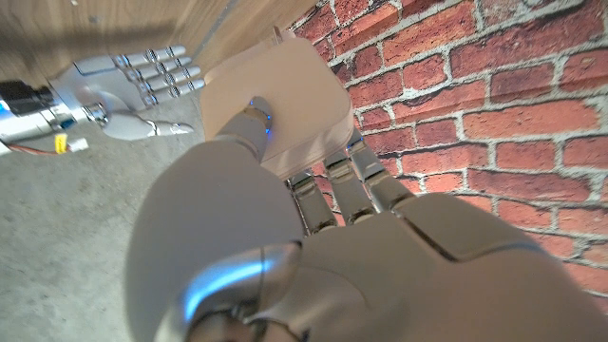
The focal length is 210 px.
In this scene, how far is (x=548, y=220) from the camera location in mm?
453

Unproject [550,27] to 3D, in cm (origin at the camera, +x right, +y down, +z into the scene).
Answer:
(41.1, -22.5, 34.7)

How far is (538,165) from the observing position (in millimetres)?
428

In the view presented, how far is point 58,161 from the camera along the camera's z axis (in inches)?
24.87

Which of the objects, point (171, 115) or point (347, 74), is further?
point (171, 115)

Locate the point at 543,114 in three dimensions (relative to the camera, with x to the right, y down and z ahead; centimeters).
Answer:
(45.7, -10.7, 39.6)

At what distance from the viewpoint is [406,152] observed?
583 millimetres

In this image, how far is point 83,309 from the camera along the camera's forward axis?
63.8cm

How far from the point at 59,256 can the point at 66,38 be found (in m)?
0.61

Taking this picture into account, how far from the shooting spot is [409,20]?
462 mm

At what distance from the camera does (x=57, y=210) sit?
62.2 centimetres

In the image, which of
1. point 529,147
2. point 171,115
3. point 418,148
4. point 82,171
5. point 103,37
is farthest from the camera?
point 171,115

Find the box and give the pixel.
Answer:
[284,95]

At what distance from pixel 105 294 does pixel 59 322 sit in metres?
0.10

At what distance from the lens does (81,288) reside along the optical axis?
0.64 meters

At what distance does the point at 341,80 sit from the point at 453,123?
308 mm

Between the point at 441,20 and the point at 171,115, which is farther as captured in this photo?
the point at 171,115

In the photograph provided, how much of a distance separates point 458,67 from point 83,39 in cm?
69.0
